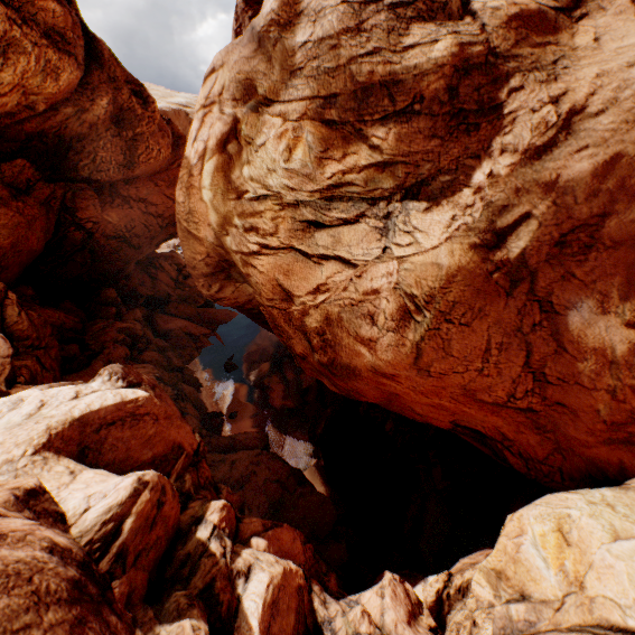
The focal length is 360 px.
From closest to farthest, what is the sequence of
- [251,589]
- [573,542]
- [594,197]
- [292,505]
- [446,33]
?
[573,542] < [251,589] < [594,197] < [446,33] < [292,505]

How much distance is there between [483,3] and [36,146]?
29.6 m

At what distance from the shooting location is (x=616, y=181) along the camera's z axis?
34.5 feet

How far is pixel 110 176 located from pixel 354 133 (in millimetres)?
23329

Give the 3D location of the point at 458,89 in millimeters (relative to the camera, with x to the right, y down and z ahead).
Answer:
(4949, -8025, 12307)

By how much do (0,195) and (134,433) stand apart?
1013 inches

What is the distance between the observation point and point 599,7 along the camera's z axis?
1251 centimetres

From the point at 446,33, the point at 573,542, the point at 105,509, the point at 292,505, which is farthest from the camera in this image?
the point at 292,505

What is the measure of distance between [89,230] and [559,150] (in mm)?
34258

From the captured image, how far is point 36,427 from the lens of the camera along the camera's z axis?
873 centimetres

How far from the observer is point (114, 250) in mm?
33264

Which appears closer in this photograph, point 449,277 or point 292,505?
point 449,277

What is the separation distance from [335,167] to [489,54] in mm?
6450

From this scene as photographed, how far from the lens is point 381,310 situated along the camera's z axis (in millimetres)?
13362

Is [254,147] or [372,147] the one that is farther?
[254,147]

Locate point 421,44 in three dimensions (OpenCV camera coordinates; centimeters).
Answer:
(380, -997, 1272)

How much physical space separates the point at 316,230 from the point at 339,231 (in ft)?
3.40

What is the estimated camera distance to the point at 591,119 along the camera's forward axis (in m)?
10.8

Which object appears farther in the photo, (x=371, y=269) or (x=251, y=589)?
(x=371, y=269)

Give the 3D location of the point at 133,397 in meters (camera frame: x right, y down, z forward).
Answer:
(-5.53, 2.38, 10.85)

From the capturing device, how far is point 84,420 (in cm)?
940

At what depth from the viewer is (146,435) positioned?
1092 cm

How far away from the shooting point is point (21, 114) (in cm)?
2220
